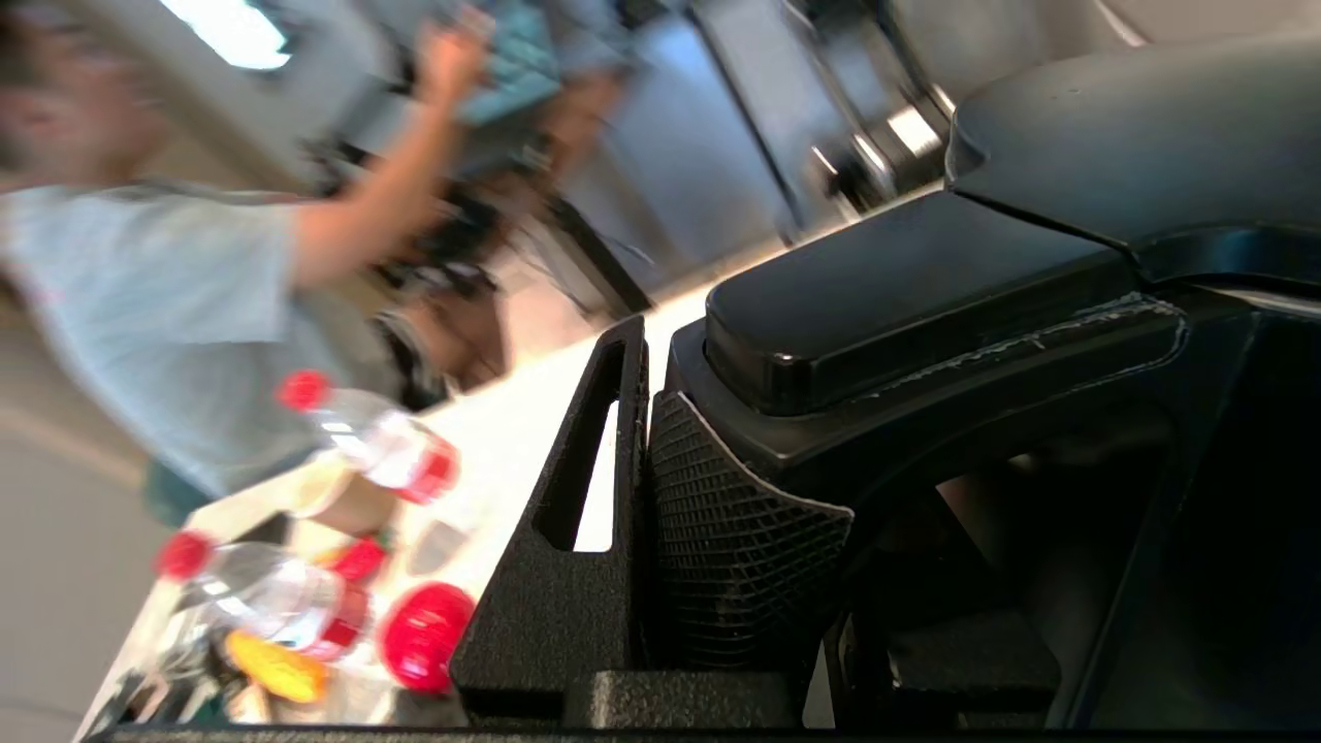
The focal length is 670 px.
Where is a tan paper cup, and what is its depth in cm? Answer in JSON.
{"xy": [342, 502], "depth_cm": 64.0}
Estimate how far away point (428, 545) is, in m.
0.659
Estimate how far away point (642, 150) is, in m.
1.809
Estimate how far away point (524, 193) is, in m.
1.197
